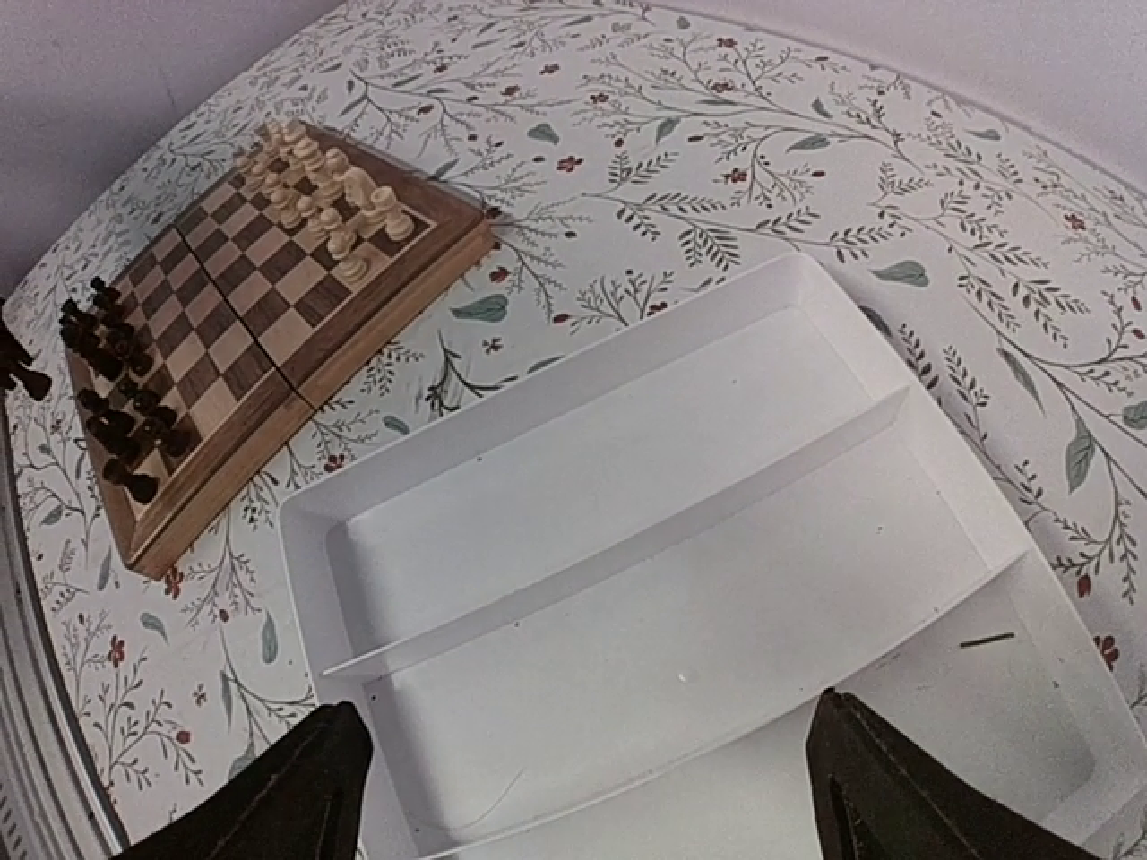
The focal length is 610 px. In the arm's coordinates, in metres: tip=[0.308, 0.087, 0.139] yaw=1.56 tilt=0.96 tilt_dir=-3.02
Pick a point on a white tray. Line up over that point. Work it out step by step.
White tray: at (583, 599)
Going straight down, the gripper lands at: (650, 735)
Gap right in the image ≈ -0.025 m
Gap up in the image ≈ 0.055 m
Image right, in the arm's axes = (cos(yaw), sin(yaw)) = (cos(1.56), sin(1.56)) = (0.011, 1.000)
Image up, in the arm's axes = (-sin(yaw), cos(yaw)) = (-1.000, 0.011)
Move = gap right × image right + gap up × image up = -0.025 × (0.011, 1.000) + 0.055 × (-1.000, 0.011) = (-0.055, -0.024) m
Target = tip + move = (0.308, 0.087) + (-0.055, -0.024) = (0.253, 0.063) m
Distance to move = √((-0.055)² + (-0.024)²) = 0.060 m
Lined up already (within 0.02 m)? 0.060 ≥ 0.02, so no
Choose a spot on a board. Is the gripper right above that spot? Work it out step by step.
Board: at (244, 314)
Going straight down, the gripper lands at: (650, 735)
Gap right in the image ≈ -0.227 m
Gap up in the image ≈ 0.226 m
Image right, in the arm's axes = (cos(yaw), sin(yaw)) = (cos(1.56), sin(1.56)) = (0.011, 1.000)
Image up, in the arm's axes = (-sin(yaw), cos(yaw)) = (-1.000, 0.011)
Move = gap right × image right + gap up × image up = -0.227 × (0.011, 1.000) + 0.226 × (-1.000, 0.011) = (-0.228, -0.225) m
Target = tip + move = (0.308, 0.087) + (-0.228, -0.225) = (0.080, -0.138) m
Distance to move = √((-0.228)² + (-0.225)²) = 0.320 m
Lined up (within 0.02 m)? 0.320 ≥ 0.02, so no
